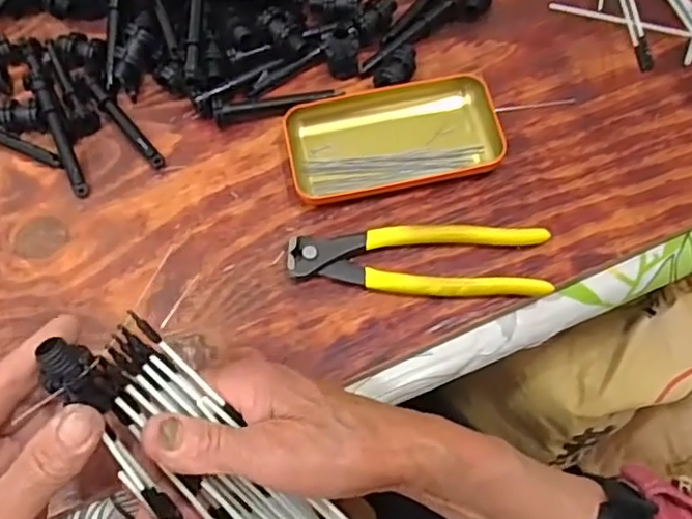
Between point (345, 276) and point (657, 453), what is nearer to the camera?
point (345, 276)

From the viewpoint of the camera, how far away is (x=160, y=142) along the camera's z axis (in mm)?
486

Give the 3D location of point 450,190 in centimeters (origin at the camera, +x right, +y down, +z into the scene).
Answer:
(7.2, -4.8, 46.4)

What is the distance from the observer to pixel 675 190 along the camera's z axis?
45.6 cm

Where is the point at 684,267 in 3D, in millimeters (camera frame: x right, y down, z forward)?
(234, 6, 467)

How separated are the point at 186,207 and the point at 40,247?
103 mm

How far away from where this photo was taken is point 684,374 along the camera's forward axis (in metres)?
0.556

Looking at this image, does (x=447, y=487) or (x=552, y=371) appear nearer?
(x=447, y=487)

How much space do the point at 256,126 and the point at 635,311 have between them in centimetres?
36.4

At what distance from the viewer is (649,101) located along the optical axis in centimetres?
48.9

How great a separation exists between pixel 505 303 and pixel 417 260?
0.205 feet

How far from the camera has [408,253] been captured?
1.470 feet

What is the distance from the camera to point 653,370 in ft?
1.844

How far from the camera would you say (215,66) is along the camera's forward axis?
493mm

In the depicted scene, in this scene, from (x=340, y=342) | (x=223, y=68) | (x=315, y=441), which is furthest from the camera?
(x=223, y=68)

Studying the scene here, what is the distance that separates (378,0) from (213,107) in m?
0.156

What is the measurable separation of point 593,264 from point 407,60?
19.6 cm

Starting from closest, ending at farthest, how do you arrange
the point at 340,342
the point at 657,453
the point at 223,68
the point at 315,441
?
the point at 315,441
the point at 340,342
the point at 223,68
the point at 657,453

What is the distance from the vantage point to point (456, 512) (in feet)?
1.085

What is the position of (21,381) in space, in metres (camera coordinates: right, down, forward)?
(-0.142, 0.053, 0.287)

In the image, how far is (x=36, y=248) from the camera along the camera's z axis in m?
0.456

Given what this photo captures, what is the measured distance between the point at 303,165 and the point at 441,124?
0.103 meters

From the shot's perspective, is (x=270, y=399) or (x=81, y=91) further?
(x=81, y=91)
